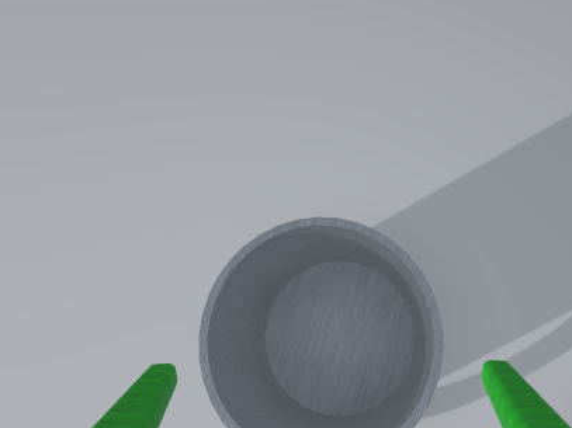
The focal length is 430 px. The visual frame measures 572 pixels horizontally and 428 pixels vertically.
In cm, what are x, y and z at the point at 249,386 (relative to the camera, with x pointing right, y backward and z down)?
(-1.3, -17.4, 6.8)

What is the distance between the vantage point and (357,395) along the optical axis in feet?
0.671

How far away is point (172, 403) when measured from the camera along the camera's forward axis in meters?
0.226

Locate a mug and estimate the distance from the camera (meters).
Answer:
(318, 354), 0.213 meters

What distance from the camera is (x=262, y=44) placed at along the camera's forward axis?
0.899 ft

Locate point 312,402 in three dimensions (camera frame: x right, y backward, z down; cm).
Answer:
(1.4, -20.8, 9.1)

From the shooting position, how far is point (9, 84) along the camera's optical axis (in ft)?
0.997

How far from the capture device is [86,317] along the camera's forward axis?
0.249 metres

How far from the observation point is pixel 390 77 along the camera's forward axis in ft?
0.821

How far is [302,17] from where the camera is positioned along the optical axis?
27.4 centimetres

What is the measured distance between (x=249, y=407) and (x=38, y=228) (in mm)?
182

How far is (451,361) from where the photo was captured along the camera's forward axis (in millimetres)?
203
